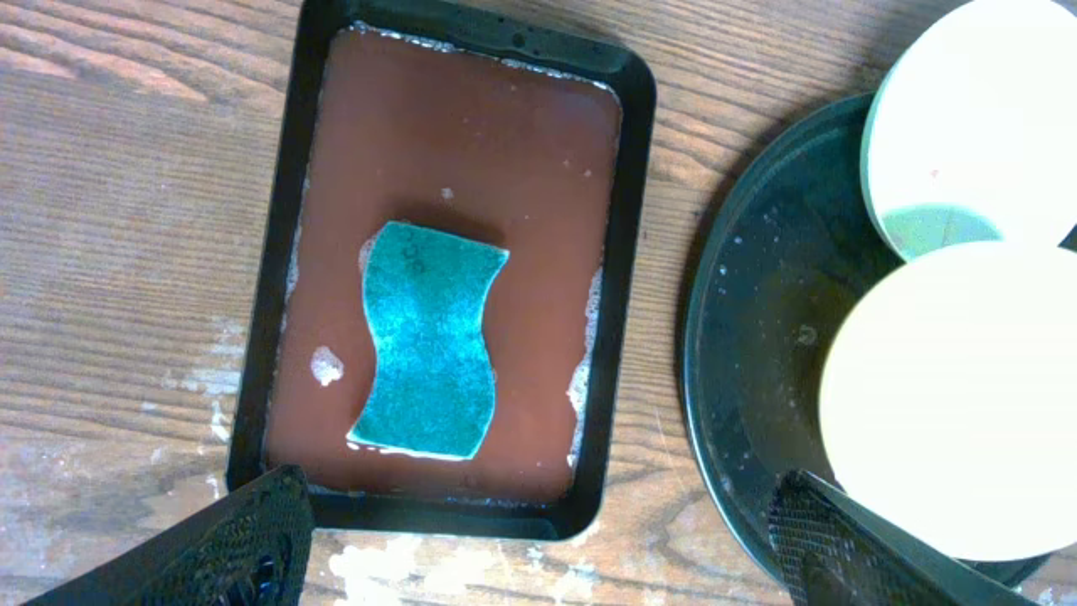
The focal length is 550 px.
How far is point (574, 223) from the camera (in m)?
0.326
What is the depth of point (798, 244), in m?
0.360
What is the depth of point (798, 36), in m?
0.367
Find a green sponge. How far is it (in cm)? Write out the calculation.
Position in the image: (431, 270)
Edges: (417, 456), (440, 233)
Apparent span = sqrt((440 - 417)**2 + (456 - 233)**2) = 224 px
True span ~ 11.7 cm
Depth = focal length * true span / apparent span = 550 * 11.7 / 224 = 28.7 cm
